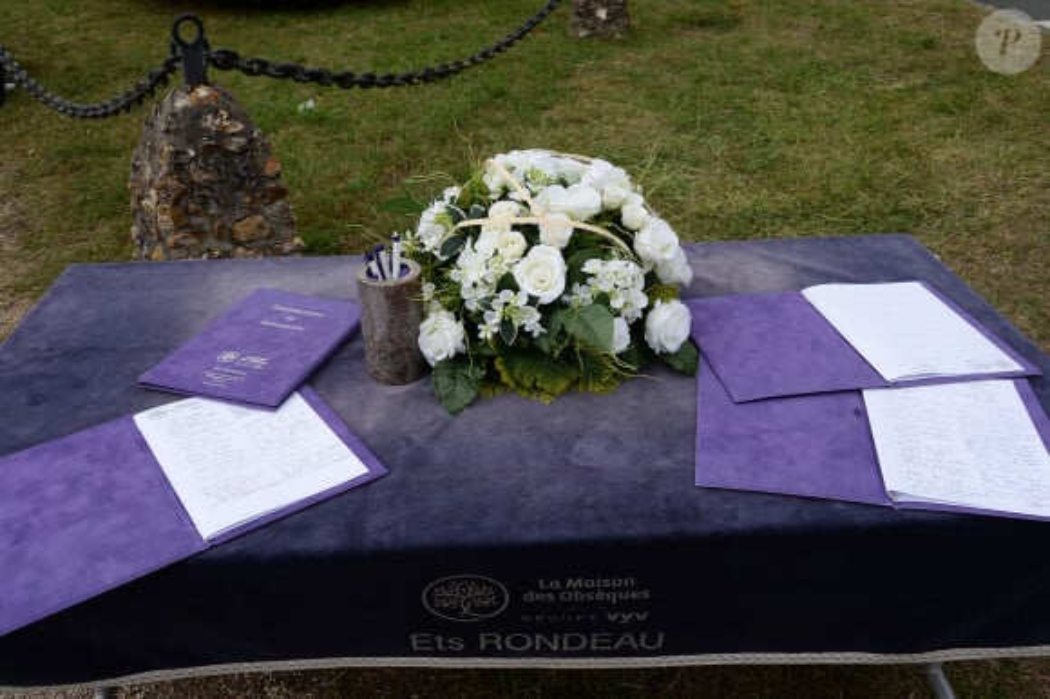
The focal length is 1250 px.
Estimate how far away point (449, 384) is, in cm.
159.5
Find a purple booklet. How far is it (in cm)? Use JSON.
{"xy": [828, 352], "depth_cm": 166.5}
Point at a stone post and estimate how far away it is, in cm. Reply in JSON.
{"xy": [207, 183], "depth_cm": 262.0}
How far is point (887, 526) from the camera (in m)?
1.41
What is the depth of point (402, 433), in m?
1.55
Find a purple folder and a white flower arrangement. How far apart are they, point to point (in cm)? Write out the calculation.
Purple folder: at (795, 346), depth ≈ 168.0 cm
White flower arrangement: at (547, 281), depth ≈ 154.9 cm
Gap in the image plane ≈ 34.5 cm
Depth gap = 168.0 - 154.9 = 13.1 cm
Total distance = √(gap in the image plane² + depth gap²) = √(34.5² + 13.1²) = 36.9 cm
